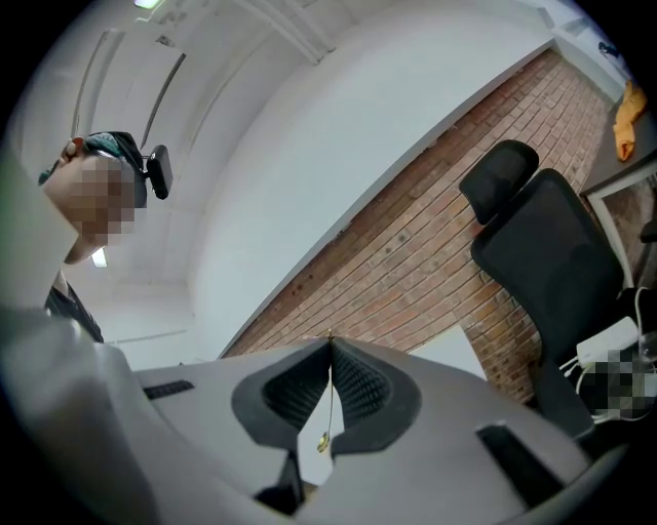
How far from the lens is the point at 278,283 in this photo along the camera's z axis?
0.926 metres

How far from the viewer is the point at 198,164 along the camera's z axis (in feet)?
4.497

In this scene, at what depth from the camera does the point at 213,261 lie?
158.6 cm

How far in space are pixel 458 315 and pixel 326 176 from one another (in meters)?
0.911

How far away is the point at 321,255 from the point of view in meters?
0.935

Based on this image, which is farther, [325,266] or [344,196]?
[325,266]

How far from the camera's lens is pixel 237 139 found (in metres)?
1.419

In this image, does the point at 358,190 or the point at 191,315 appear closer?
the point at 358,190

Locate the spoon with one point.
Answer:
[323, 443]

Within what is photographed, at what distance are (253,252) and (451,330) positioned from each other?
1276 mm

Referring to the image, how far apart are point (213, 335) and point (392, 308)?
2.293 meters

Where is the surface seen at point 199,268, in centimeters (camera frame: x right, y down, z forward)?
(-197.2, 8.4, 195.0)

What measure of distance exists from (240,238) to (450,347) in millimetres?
1505

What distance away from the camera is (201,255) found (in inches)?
74.45

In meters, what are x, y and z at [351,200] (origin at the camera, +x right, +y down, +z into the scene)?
(0.098, -0.283, 0.675)

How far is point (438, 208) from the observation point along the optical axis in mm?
600

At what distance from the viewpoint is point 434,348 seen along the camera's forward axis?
525 millimetres

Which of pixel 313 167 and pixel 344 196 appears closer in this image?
pixel 344 196
